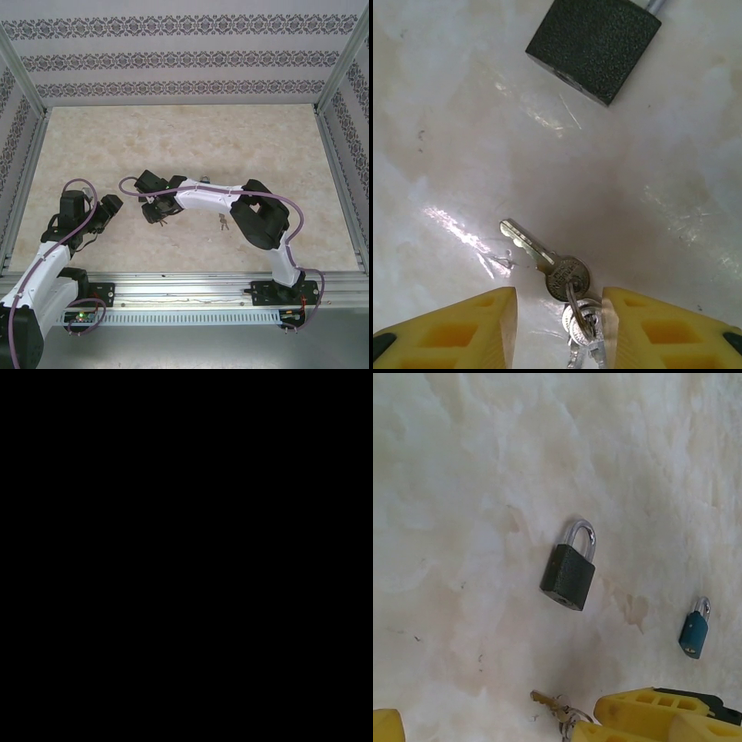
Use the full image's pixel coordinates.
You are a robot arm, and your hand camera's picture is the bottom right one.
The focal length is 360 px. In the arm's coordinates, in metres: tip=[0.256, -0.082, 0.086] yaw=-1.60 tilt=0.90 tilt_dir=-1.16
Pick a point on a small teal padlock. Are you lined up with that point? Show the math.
Small teal padlock: at (694, 631)
Where the gripper would land if lowered vertically: (393, 668)
Error right in the picture ≈ 0.300 m
Error up in the picture ≈ -0.028 m (measured parallel to the ground, though from here the point appears above the landing spot)
Picture right, in the arm's axes = (cos(yaw), sin(yaw)) = (cos(-1.60), sin(-1.60)) = (-0.029, -1.000)
Picture up, in the arm's axes = (-sin(yaw), cos(yaw)) = (1.000, -0.029)
Move = error right · picture right + error up · picture up = 0.300 · (-0.029, -1.000) + (-0.028) · (1.000, -0.029) = (-0.037, -0.299) m
New position = tip + move = (0.256, -0.082) + (-0.037, -0.299) = (0.219, -0.381) m
Distance to move = √((-0.037)² + (-0.299)²) = 0.301 m
Lined up (within 0.02 m)? 0.301 ≥ 0.02, so no
